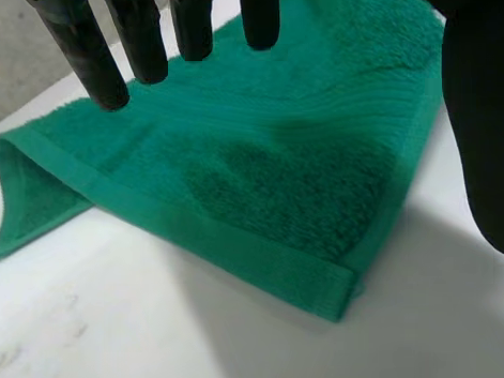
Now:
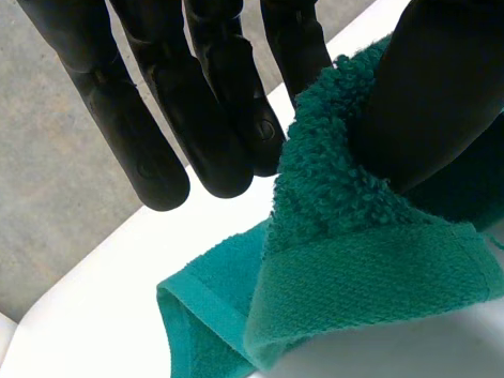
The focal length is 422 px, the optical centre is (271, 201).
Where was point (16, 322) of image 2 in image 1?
out of view
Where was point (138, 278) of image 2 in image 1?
hidden
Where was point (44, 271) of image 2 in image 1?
out of view
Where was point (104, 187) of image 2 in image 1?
out of view
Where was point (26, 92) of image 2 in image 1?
out of view
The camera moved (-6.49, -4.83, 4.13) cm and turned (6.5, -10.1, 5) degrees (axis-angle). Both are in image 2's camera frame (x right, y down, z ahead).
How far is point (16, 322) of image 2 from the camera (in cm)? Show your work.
Match in image 1: out of view, so can't triangulate
Depth by eye ≈ 66.3 cm
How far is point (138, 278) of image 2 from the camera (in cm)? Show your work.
Match in image 1: hidden, so can't triangulate
Depth by eye ≈ 45.7 cm
